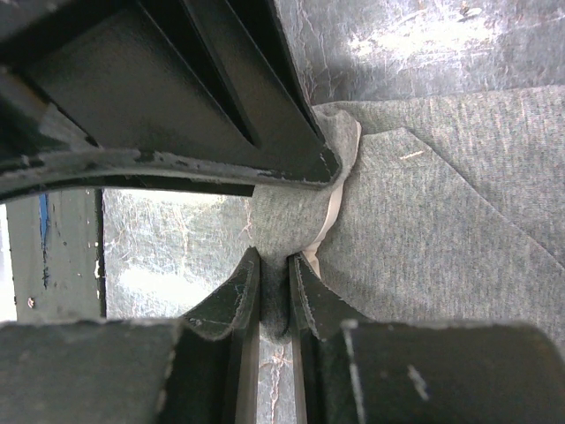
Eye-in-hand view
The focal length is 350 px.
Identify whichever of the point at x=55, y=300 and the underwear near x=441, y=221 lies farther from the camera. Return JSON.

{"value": "point at x=55, y=300"}

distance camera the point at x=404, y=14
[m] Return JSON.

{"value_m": 0.124}

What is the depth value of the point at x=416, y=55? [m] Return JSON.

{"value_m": 0.125}

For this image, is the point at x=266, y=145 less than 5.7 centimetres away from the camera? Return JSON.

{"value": false}

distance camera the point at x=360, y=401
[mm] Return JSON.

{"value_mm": 33}

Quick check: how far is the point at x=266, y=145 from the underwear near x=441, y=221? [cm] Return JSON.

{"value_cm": 7.0}

